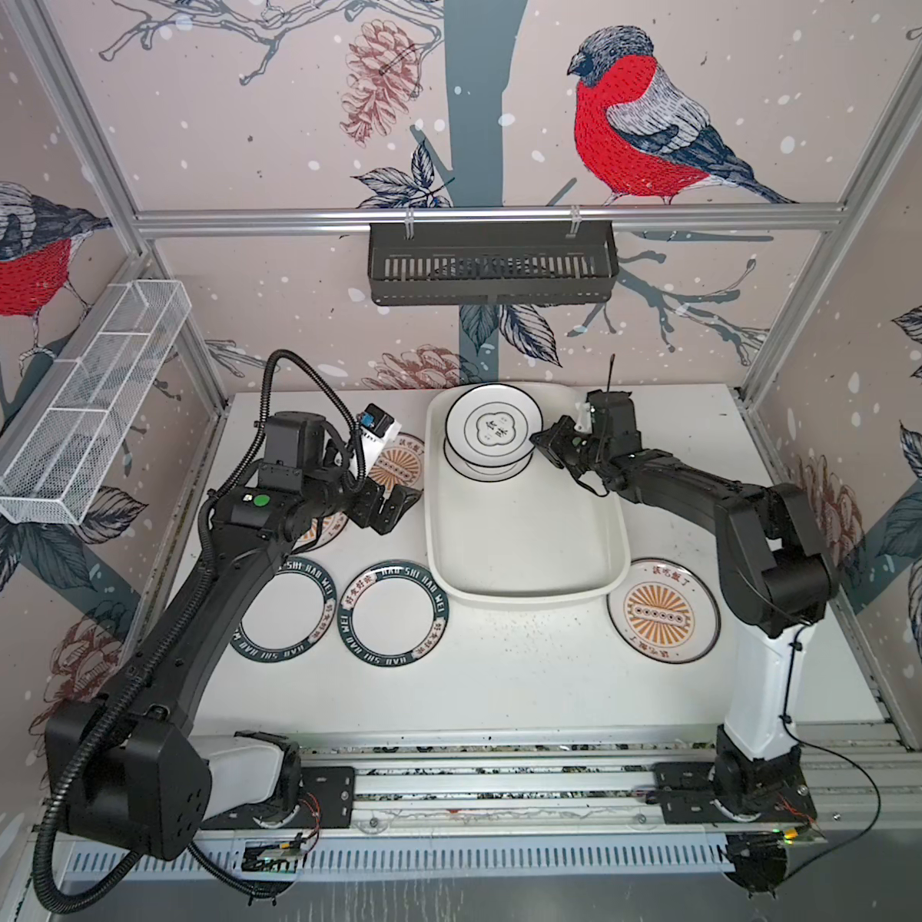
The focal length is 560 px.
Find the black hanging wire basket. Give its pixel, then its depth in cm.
(408, 264), 95.6 cm
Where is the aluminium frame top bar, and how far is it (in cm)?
(761, 217), 94.0 cm
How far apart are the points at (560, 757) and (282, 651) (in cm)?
44.3
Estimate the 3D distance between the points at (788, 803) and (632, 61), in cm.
102.9
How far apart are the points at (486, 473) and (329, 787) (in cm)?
57.1
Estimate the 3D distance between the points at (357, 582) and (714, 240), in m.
0.871
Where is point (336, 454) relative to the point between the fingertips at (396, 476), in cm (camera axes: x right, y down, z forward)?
-7.0, -3.3, -7.5
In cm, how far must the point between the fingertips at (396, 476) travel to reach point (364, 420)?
15.0
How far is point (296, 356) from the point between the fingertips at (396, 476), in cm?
23.3
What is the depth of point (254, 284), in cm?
107.0
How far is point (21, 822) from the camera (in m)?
0.719
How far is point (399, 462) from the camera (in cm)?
111.2
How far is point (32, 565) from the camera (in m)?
0.751
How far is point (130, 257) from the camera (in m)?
0.960
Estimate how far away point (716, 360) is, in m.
1.213
